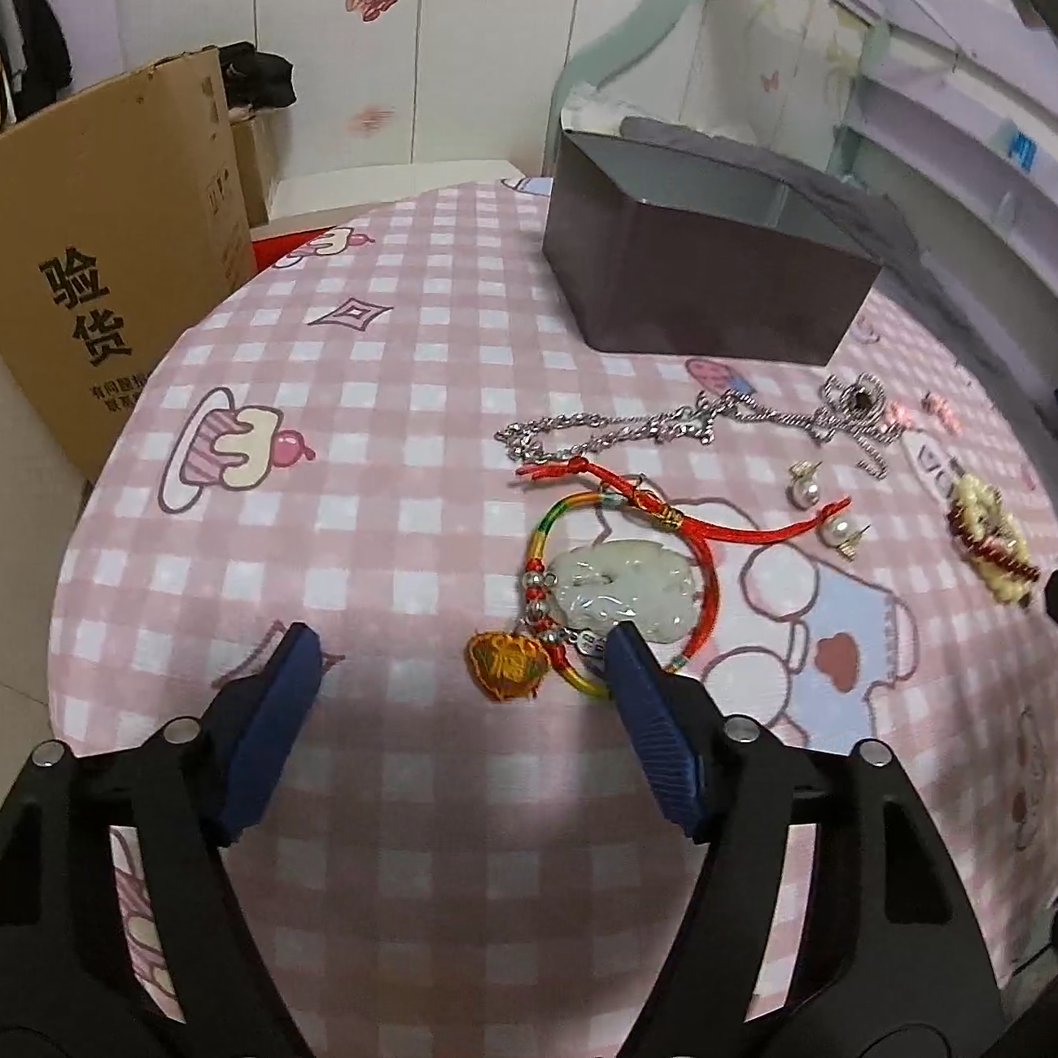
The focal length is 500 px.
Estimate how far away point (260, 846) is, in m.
0.09
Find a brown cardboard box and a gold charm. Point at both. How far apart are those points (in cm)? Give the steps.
Brown cardboard box: pixel (254, 141), depth: about 74.2 cm
Gold charm: pixel (507, 666), depth: about 11.8 cm
Gap in the image plane: about 86.7 cm
Depth gap = 74.2 - 11.8 = 62.4 cm
Total distance = sqrt(gap in the image plane^2 + depth gap^2) = sqrt(86.7^2 + 62.4^2) = 106.8 cm
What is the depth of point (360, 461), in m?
0.15
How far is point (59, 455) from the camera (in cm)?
77.8
